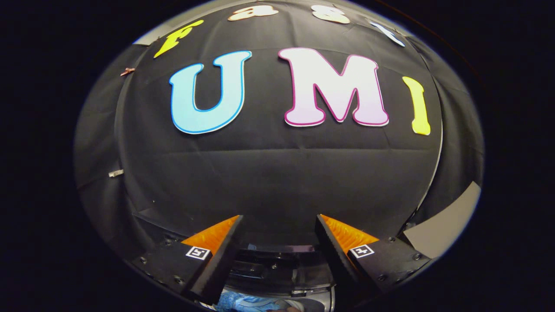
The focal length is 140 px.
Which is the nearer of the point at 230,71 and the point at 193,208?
the point at 230,71

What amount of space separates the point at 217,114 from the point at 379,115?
526 millimetres

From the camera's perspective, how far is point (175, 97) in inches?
14.12

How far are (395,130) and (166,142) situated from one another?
0.854m

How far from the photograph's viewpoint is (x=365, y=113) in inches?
14.58

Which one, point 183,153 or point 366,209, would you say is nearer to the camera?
point 183,153

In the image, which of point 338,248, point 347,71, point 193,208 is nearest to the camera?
point 338,248

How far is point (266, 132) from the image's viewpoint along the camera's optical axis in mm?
398

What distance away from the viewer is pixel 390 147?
1.299 ft

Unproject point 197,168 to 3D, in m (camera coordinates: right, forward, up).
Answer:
(-0.290, 0.431, -0.026)

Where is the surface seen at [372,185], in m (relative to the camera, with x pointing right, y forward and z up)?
(0.327, 0.433, -0.099)

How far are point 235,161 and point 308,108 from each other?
0.283 m

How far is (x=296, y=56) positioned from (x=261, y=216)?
63.1 centimetres

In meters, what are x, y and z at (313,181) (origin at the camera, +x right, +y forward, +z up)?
(0.099, 0.433, -0.070)

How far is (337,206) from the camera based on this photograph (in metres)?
0.454

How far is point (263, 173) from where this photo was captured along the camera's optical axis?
0.430 metres

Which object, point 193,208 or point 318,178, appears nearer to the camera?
point 318,178

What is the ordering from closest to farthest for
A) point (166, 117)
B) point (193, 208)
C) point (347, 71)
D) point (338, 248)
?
point (338, 248) → point (347, 71) → point (166, 117) → point (193, 208)

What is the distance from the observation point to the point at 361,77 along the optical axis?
13.17 inches

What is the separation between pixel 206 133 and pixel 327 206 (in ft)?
1.623

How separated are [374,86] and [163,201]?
3.358 ft

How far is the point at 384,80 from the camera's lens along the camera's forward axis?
327mm

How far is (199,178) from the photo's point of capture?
0.441 m
